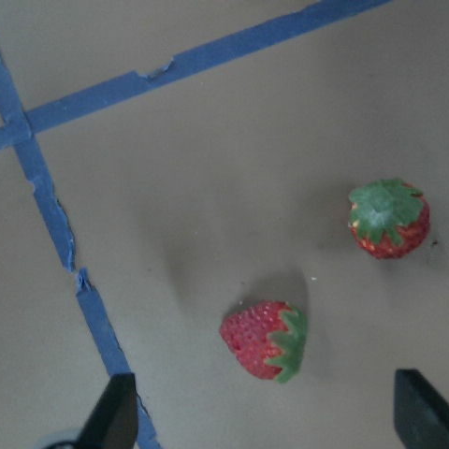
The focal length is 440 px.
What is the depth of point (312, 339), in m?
0.20
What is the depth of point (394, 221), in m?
0.16
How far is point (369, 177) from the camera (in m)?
0.19
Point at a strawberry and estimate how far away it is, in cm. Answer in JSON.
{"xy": [264, 334], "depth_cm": 16.9}
